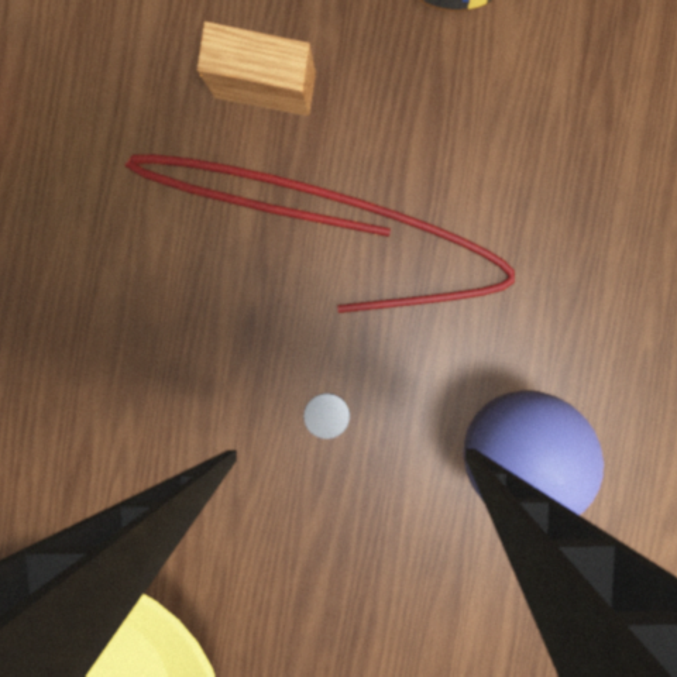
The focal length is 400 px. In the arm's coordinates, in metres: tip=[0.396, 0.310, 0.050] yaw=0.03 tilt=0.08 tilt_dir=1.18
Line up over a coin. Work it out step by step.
Coin: pixel (326, 416)
Where the gripper would land: (355, 421)
Gap right in the image ≈ -0.015 m
Gap up in the image ≈ 0.003 m
Image right, in the arm's axes = (cos(yaw), sin(yaw)) = (cos(0.03), sin(0.03)) = (1.000, 0.030)
Image up, in the arm's axes = (-sin(yaw), cos(yaw)) = (-0.030, 1.000)
Move = gap right × image right + gap up × image up = -0.015 × (1.000, 0.030) + 0.003 × (-0.030, 1.000) = (-0.015, 0.003) m
New position = tip + move = (0.396, 0.310) + (-0.015, 0.003) = (0.381, 0.313) m
Length of the move = √((-0.015)² + 0.003²) = 0.015 m
Lined up before moving (within 0.02 m)? 0.015 < 0.02, so yes
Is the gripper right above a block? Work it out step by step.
Block: pixel (257, 68)
Where the gripper would land: (355, 421)
Gap right in the image ≈ -0.042 m
Gap up in the image ≈ 0.160 m
Image right, in the arm's axes = (cos(yaw), sin(yaw)) = (cos(0.03), sin(0.03)) = (1.000, 0.030)
Image up, in the arm's axes = (-sin(yaw), cos(yaw)) = (-0.030, 1.000)
Move = gap right × image right + gap up × image up = -0.042 × (1.000, 0.030) + 0.160 × (-0.030, 1.000) = (-0.047, 0.159) m
New position = tip + move = (0.396, 0.310) + (-0.047, 0.159) = (0.349, 0.469) m
Length of the move = √((-0.047)² + 0.159²) = 0.166 m
Lined up (within 0.02 m)? 0.166 ≥ 0.02, so no
